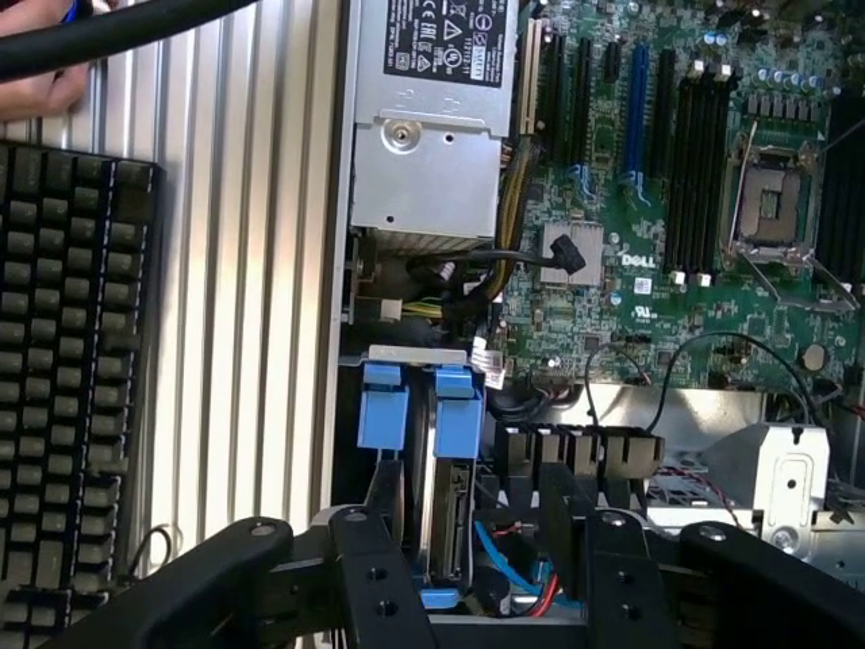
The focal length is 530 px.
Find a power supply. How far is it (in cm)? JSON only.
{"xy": [422, 162], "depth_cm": 22.6}
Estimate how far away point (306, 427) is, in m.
0.40
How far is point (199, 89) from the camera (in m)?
0.37
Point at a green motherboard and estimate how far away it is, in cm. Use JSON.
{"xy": [681, 318], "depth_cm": 40.3}
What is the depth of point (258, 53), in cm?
37.5
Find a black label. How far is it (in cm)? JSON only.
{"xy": [453, 33], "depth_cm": 22.3}
